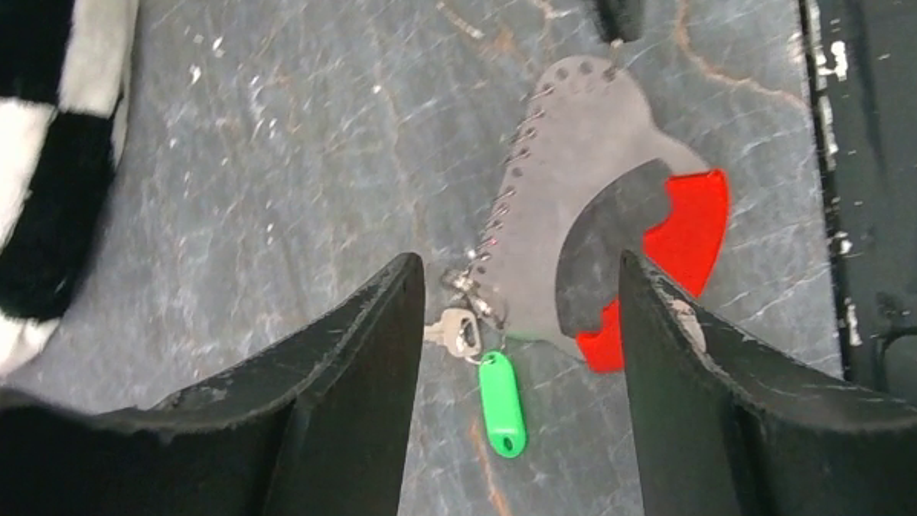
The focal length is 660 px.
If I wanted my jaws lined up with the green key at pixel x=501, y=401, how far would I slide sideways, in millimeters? The left/right displacement of the green key at pixel x=501, y=401 relative to the tool tip is 10 mm left.
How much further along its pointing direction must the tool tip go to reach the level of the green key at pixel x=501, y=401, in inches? Only counting the approach direction, the green key at pixel x=501, y=401 is forward of the fingertip plane by 1.4 in.
